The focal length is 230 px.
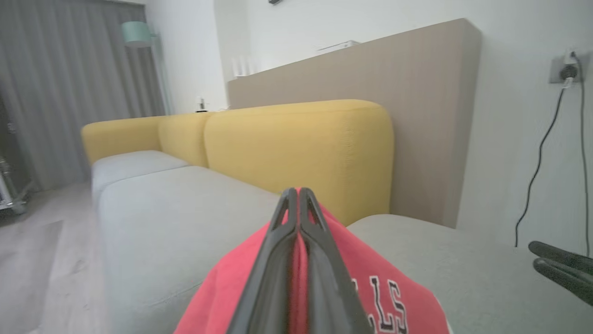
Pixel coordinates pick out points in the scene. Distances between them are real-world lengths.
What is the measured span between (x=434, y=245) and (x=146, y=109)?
137.15 inches

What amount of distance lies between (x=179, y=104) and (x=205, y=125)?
142.7 cm

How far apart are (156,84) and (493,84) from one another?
3472mm

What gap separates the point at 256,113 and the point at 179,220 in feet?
1.89

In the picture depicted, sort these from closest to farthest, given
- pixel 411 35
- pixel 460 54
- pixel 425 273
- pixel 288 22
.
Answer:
pixel 425 273, pixel 460 54, pixel 411 35, pixel 288 22

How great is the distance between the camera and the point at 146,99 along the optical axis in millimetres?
2900

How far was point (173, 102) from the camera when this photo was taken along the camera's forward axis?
2.72m

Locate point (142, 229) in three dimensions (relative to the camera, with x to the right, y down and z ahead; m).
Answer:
(-0.439, 0.149, 0.635)

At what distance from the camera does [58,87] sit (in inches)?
90.88

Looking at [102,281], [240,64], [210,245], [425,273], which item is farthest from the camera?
[240,64]

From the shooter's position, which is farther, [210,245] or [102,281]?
[102,281]

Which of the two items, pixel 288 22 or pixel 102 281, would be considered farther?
pixel 288 22

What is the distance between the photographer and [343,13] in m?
1.15

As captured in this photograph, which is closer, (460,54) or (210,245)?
(210,245)

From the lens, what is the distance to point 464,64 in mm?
689

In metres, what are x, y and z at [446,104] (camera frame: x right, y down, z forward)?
(0.478, -0.233, 0.711)

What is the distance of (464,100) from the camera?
74.4 cm

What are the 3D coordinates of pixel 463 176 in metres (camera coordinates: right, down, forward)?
(0.687, -0.006, 0.923)

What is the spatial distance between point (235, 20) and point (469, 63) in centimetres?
159.7

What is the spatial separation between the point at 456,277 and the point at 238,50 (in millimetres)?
1888

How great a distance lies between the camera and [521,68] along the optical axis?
734 millimetres

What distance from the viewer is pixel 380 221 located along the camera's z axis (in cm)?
61.2

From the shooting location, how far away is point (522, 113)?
30.01 inches
